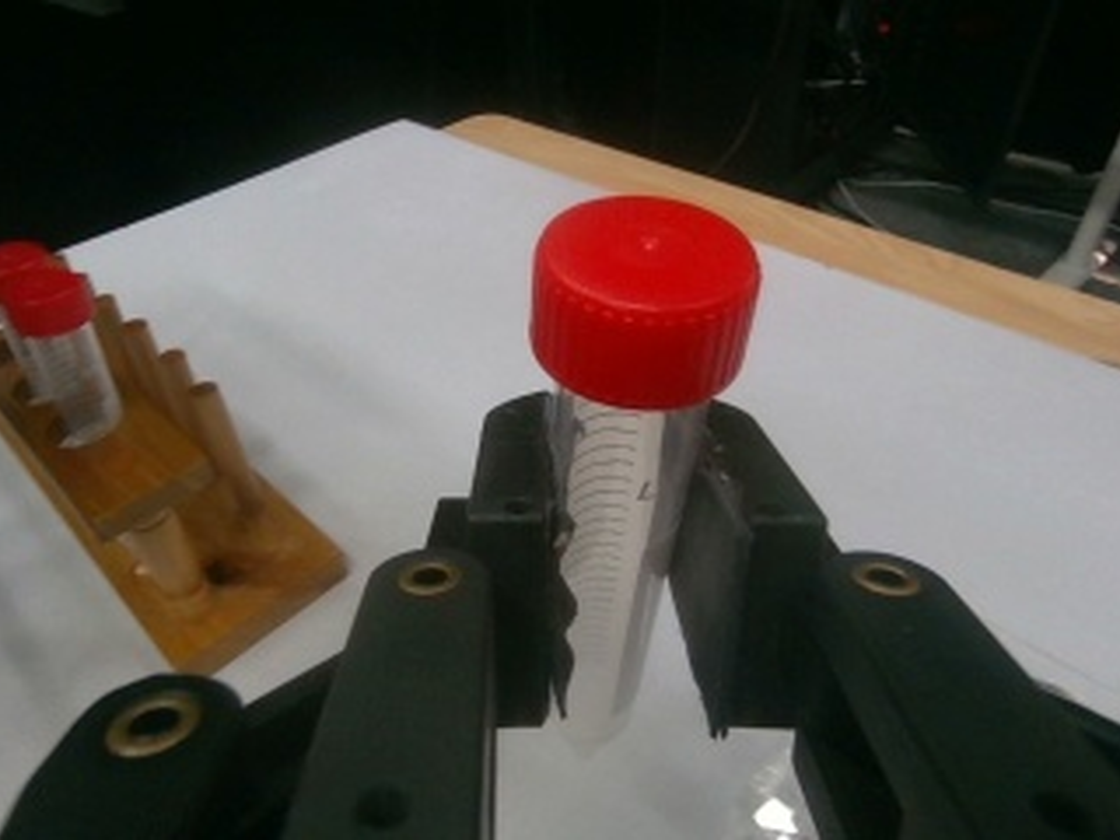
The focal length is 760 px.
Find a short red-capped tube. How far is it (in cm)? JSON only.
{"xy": [47, 292], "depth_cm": 20.6}
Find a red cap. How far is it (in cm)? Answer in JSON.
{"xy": [645, 264], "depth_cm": 6.0}
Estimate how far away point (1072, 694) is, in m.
0.24
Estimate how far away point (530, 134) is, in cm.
66.1
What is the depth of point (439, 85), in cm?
151.2
